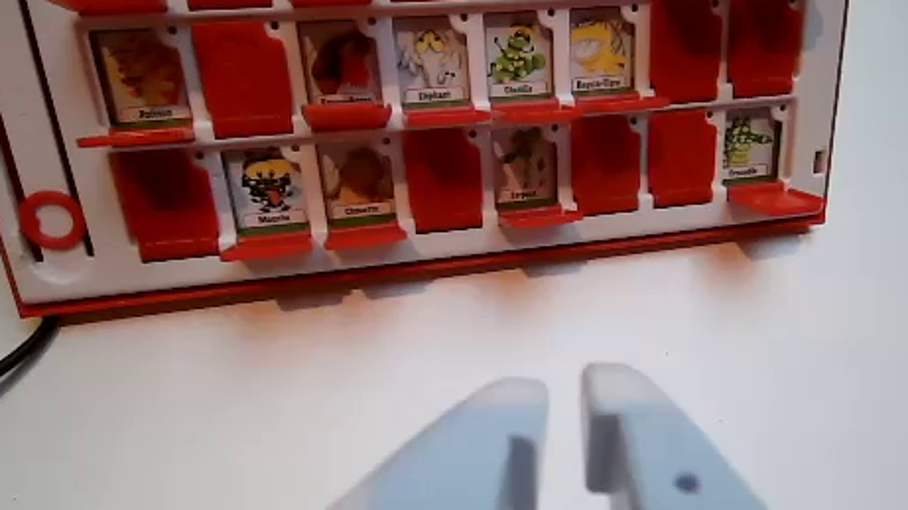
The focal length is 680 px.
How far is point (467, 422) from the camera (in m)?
0.090
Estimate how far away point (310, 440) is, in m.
0.235
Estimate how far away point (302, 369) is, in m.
0.246
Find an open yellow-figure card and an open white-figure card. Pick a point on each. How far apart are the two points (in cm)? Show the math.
Open yellow-figure card: pixel (601, 52), depth ≈ 25.2 cm
Open white-figure card: pixel (434, 62), depth ≈ 24.2 cm
Difference across the image ≈ 6.1 cm
Depth difference = 25.2 - 24.2 = 1.0 cm
Straight-line distance = √(difference across the image² + depth difference²) = √(6.1² + 1.0²) = 6.2 cm
